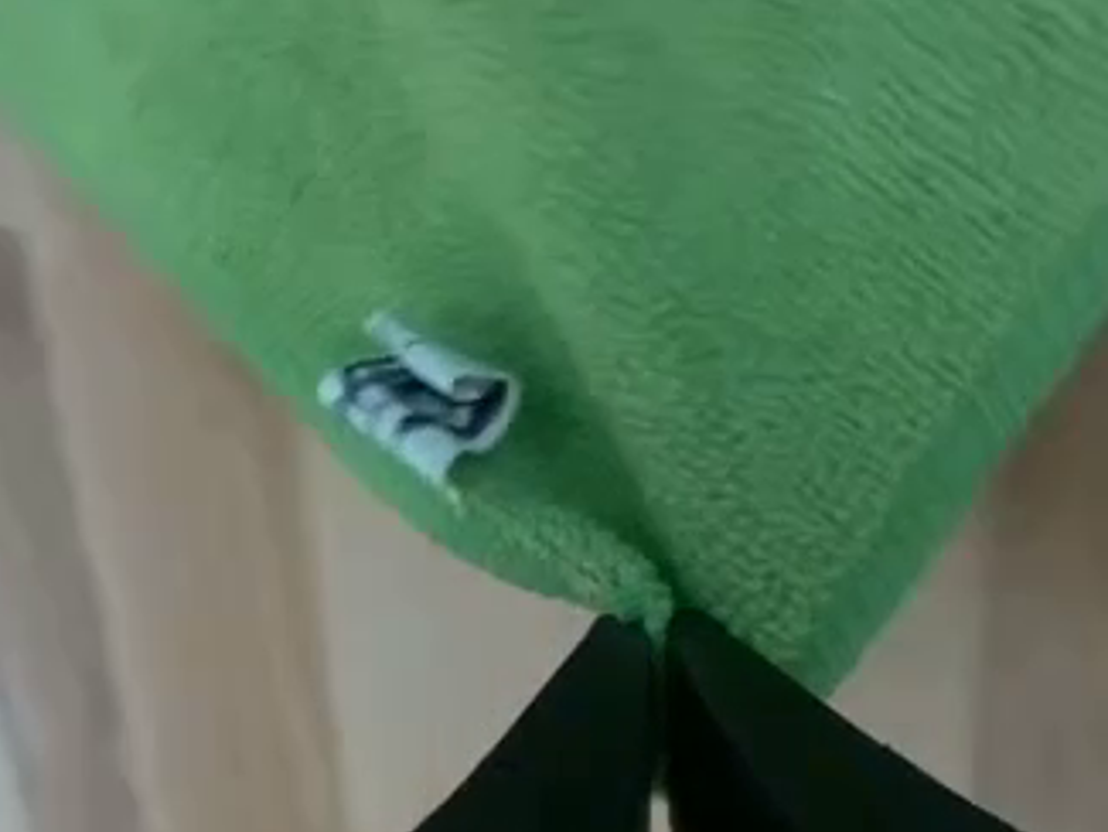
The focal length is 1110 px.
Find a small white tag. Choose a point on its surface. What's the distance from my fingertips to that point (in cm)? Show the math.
Where the fingertips would meet: at (647, 666), depth ≈ 11.0 cm
Small white tag: at (434, 400), depth ≈ 13.0 cm
Forward = object depth - fingertip depth = 13.0 - 11.0 = 2.0 cm
Right of the fingertips ≈ -2.3 cm
Down from the fingertips ≈ -2.8 cm
Total distance = sqrt(forward^2 + right^2 + down^2) = sqrt(2.0^2 + (-2.3)^2 + (-2.8)^2) = 4.1 cm
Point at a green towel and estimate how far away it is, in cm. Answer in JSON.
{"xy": [744, 127], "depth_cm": 11.1}
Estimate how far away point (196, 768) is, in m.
0.178
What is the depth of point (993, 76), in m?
0.101
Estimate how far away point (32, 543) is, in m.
0.176
